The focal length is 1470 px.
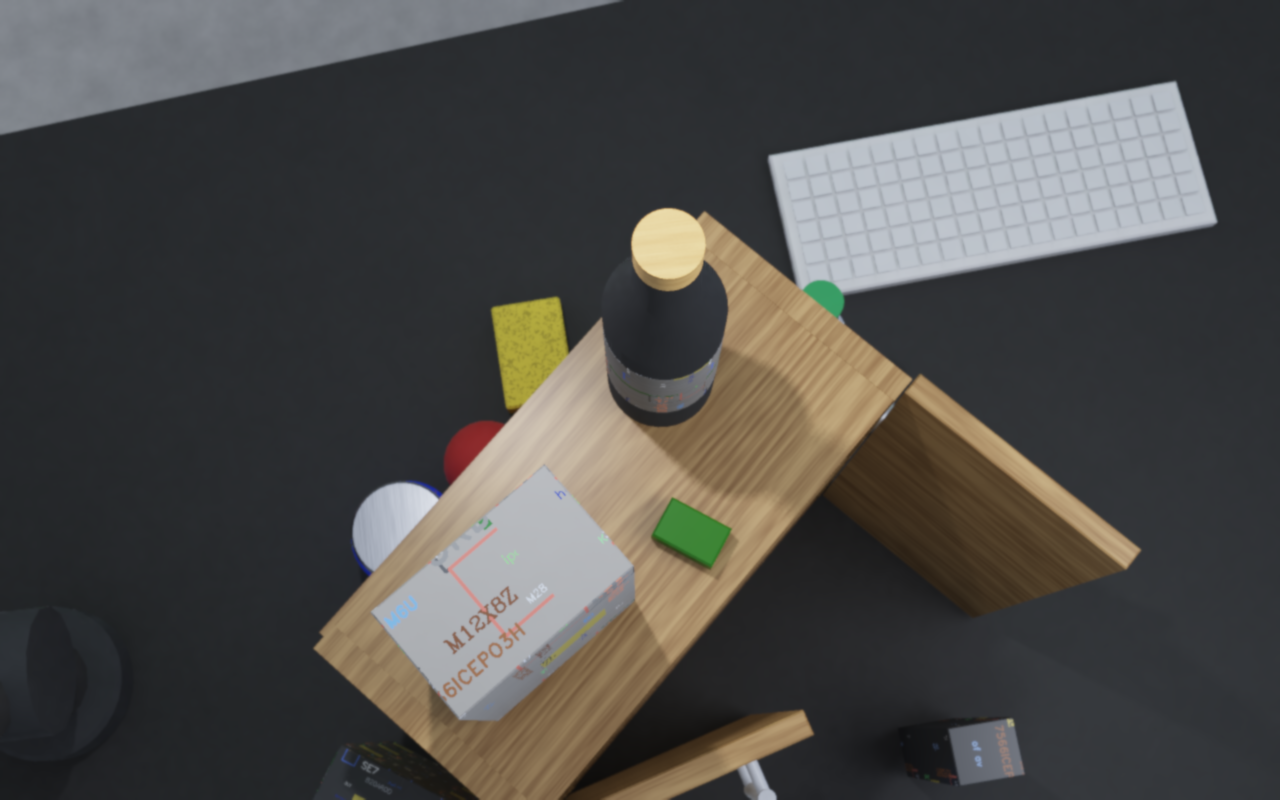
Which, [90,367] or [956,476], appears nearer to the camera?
[956,476]

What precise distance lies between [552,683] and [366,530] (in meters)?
0.337

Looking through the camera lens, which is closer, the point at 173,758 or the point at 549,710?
the point at 549,710

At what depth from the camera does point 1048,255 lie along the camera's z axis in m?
1.234

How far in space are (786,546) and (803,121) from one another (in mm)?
369

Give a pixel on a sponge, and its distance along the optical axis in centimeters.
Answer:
[528, 346], 119.5 centimeters

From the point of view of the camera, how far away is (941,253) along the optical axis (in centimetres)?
122.6

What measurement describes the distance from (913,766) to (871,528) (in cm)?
18.5

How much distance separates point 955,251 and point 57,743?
2.668 ft

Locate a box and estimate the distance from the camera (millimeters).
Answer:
(962, 750), 965 millimeters

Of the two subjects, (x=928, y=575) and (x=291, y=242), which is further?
(x=291, y=242)

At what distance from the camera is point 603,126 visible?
1.265 meters

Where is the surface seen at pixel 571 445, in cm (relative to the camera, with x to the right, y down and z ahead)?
(-3.8, 2.5, 81.7)

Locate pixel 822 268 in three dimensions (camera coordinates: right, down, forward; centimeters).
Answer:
(15.2, -10.9, 122.0)

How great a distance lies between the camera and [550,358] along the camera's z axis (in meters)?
1.193

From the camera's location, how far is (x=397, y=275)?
1.236 metres

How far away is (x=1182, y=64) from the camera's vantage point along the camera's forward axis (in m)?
1.278

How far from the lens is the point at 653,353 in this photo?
26.55 inches

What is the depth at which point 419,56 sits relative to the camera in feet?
4.198
